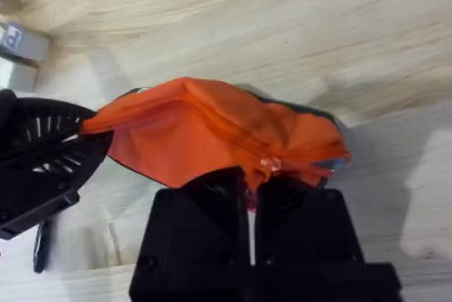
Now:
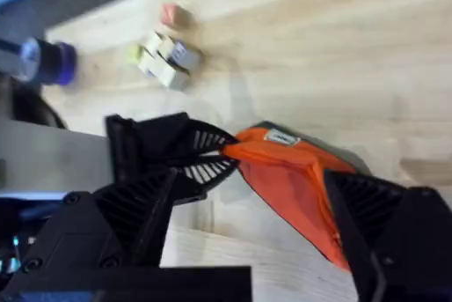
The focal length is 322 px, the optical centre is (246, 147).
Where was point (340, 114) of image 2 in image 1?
[246, 65]
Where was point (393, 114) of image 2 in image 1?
[307, 48]
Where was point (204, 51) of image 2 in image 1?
[52, 33]
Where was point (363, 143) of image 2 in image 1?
[282, 93]
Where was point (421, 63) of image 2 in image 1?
out of view
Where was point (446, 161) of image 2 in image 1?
[379, 86]
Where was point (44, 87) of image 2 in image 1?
out of view
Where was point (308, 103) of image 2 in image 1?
[204, 63]
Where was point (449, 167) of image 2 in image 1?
[385, 92]
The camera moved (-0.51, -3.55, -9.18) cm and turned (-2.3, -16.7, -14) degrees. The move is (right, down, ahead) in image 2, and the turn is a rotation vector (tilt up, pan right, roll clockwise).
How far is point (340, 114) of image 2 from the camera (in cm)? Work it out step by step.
In image 1: (246, 65)
Lens distortion: small
Corrected for the turn = (246, 65) rotated by (2.3, 16.7, 14) degrees = (366, 61)
Parallax in y = 61 - 114 = -53 px
Pixels from centre = 61 - 147 = -86 px
Depth = (focal length * move down - pixels from centre * move ahead) / parallax = (322 * (-3.55) - (-86) * (-9.18)) / (-53) = (-1143.1 - 789.48) / (-53) = -1932.58 / (-53) = 36.5 cm
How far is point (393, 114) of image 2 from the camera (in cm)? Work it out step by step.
In image 1: (307, 48)
Lens distortion: small
Corrected for the turn = (307, 48) rotated by (2.3, 16.7, 14) degrees = (442, 54)
Parallax in y = 54 - 114 = -60 px
Pixels from centre = 54 - 147 = -93 px
Depth = (focal length * move down - pixels from centre * move ahead) / parallax = (322 * (-3.55) - (-93) * (-9.18)) / (-60) = (-1143.1 - 853.74) / (-60) = -1996.84 / (-60) = 33.3 cm
